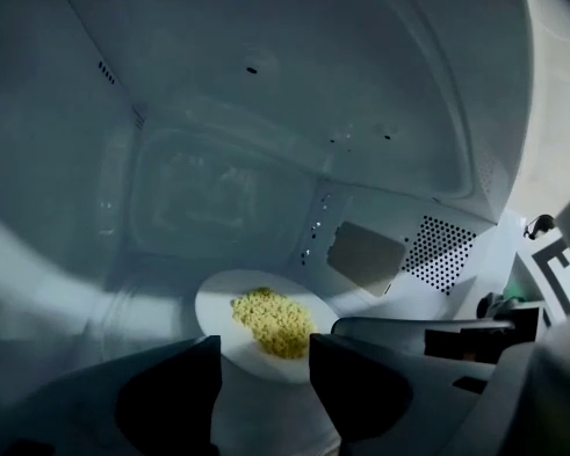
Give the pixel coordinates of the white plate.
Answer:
(224,303)

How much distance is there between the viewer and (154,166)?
0.173 m

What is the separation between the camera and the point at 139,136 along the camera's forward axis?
150 mm

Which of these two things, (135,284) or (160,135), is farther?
(160,135)

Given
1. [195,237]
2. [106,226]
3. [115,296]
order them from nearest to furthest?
[115,296] → [106,226] → [195,237]

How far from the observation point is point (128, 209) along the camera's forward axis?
16.2 cm

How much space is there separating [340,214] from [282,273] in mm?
134

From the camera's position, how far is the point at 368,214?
8.77 inches

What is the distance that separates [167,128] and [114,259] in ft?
0.525

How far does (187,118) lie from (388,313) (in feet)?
0.999

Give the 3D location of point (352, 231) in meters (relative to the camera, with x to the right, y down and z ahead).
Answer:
(0.092, 0.004, 0.237)

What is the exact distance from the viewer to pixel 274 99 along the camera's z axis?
0.127 m

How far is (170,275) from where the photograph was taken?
6.71 inches

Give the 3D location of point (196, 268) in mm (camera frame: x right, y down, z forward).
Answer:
(-114, 51, 206)

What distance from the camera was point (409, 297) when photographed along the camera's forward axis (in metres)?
0.159

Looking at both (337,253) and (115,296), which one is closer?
(115,296)

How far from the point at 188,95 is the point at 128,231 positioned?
0.546ft

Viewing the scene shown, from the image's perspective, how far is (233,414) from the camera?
73 millimetres
